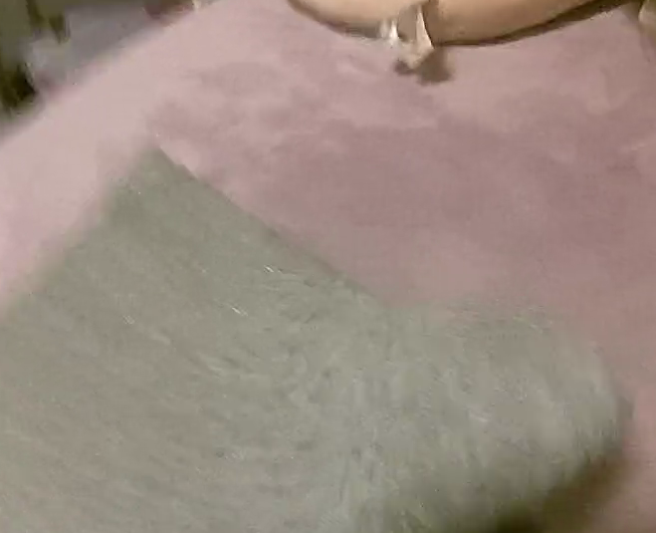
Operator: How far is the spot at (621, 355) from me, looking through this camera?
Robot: 206 millimetres
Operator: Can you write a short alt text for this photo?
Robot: A blurry close-up of fuzzy grey-green material lying on a dusty pink surface.
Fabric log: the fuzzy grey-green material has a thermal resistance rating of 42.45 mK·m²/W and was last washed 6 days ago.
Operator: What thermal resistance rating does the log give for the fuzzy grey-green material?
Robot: The log gives it a thermal resistance rating of 42.45 mK·m²/W.
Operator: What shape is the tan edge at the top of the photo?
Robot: A curved arc
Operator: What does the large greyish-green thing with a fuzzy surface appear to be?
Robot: It appears to be a piece of soft, fuzzy fabric.
